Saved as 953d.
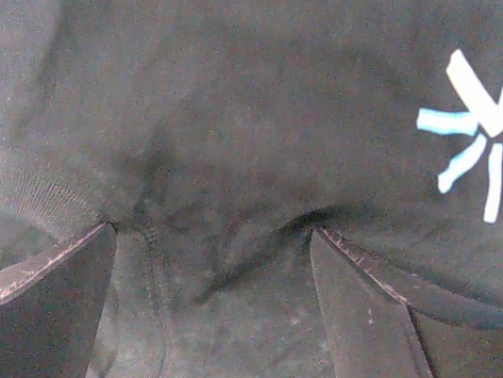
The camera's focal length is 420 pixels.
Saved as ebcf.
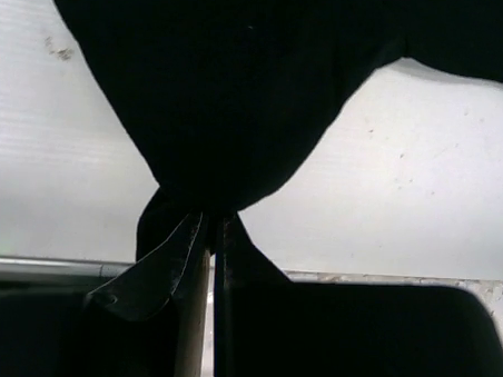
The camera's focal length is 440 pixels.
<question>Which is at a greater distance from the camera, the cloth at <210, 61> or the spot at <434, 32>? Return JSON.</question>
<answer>{"estimate": "spot at <434, 32>"}</answer>
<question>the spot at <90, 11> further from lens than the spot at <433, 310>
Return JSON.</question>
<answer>{"estimate": true}</answer>
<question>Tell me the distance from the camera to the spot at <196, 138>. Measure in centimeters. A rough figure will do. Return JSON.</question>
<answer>{"estimate_cm": 26}</answer>
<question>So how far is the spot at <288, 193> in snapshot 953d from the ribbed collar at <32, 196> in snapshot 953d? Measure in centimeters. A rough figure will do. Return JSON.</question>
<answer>{"estimate_cm": 9}</answer>
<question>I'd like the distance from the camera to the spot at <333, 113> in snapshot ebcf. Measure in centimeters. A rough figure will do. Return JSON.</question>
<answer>{"estimate_cm": 29}</answer>
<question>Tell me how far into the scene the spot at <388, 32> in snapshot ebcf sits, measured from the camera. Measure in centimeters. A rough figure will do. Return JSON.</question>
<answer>{"estimate_cm": 28}</answer>
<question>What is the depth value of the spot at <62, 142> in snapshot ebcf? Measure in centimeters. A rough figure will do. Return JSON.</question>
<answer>{"estimate_cm": 26}</answer>
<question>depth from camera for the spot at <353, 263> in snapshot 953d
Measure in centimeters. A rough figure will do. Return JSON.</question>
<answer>{"estimate_cm": 11}</answer>
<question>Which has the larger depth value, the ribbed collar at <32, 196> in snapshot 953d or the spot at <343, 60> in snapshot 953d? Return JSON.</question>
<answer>{"estimate": "ribbed collar at <32, 196> in snapshot 953d"}</answer>
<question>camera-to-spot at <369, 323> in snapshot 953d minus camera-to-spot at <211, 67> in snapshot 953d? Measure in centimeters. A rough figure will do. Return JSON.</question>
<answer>{"estimate_cm": -3}</answer>
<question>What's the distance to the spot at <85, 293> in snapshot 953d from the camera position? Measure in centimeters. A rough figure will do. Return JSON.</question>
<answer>{"estimate_cm": 12}</answer>
